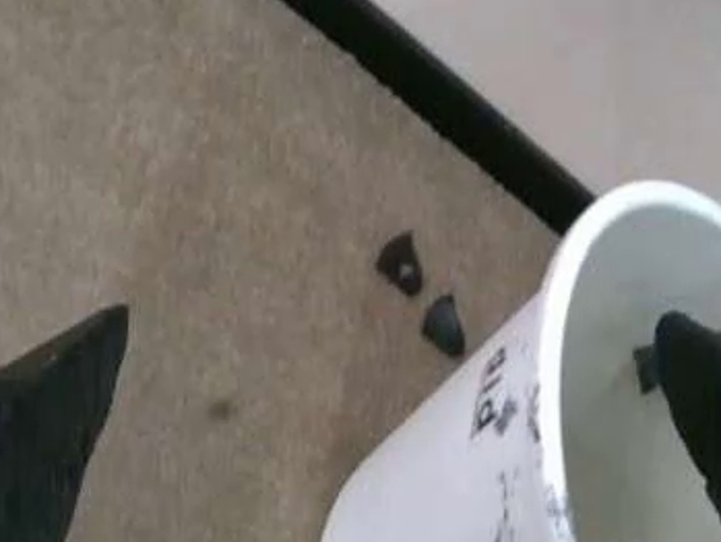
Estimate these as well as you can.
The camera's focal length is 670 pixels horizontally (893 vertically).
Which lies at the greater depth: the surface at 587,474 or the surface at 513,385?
the surface at 587,474
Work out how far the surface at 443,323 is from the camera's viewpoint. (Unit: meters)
about 0.604m
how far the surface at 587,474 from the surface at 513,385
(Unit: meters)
about 0.224m
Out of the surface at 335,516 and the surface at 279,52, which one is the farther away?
the surface at 279,52
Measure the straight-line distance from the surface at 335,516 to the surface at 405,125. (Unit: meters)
about 0.316m
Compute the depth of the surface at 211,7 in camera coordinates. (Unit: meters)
about 0.590m
